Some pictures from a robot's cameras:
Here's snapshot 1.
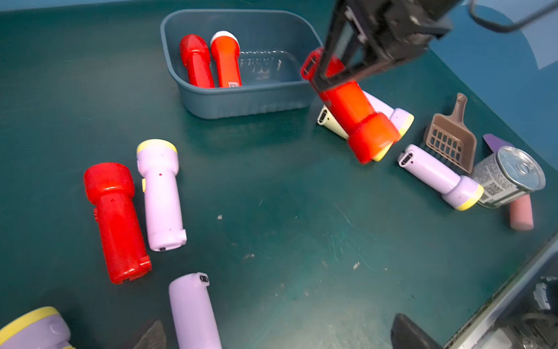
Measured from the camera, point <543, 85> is 437 mm away.
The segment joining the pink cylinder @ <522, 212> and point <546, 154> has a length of 209 mm.
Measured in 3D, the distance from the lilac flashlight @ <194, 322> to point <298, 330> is 112 mm.
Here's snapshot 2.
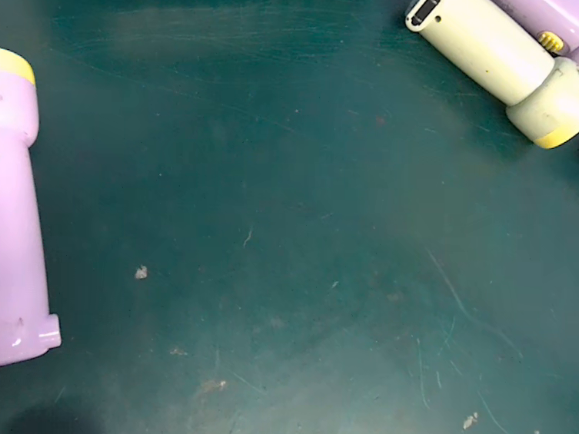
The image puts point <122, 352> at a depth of 227 mm.
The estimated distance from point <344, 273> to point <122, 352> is 118 mm.
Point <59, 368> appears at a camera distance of 215 mm.
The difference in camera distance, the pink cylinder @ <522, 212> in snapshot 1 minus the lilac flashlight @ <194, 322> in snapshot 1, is 147 mm.
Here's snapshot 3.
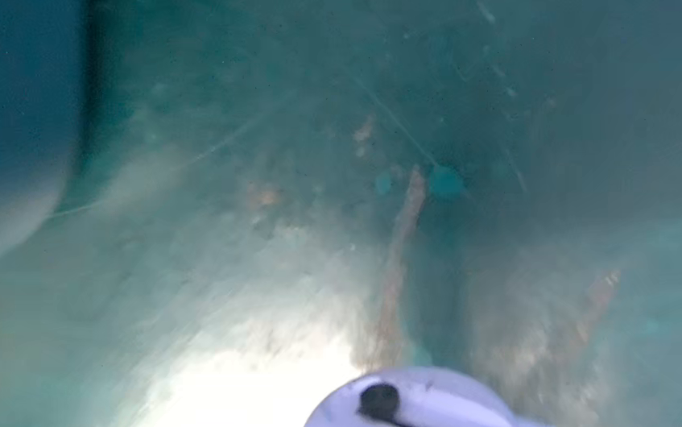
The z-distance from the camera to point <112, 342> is 149 mm.
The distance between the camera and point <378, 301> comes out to 136 mm.
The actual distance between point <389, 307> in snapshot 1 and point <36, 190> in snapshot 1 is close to 432 mm.
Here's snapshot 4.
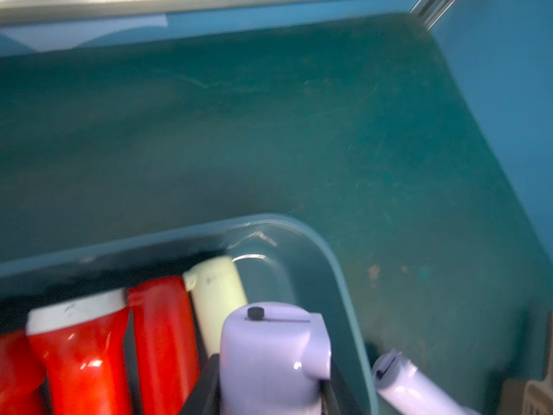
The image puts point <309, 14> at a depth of 289 mm.
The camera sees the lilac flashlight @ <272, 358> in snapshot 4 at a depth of 68 mm.
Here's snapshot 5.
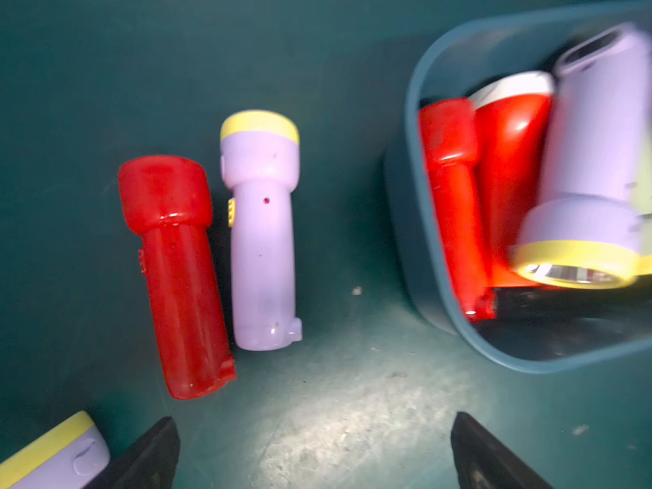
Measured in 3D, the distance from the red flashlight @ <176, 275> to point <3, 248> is 125 mm.
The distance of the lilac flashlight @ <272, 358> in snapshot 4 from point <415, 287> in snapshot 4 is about 236 mm.
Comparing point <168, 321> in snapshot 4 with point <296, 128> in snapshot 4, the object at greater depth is point <296, 128> in snapshot 4.
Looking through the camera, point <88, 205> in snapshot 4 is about 167 mm away.
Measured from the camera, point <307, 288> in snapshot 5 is 184 mm away.
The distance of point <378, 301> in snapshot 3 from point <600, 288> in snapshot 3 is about 55 mm.
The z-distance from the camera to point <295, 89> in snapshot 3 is 128 mm.
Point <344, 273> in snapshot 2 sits 278 mm from the camera.
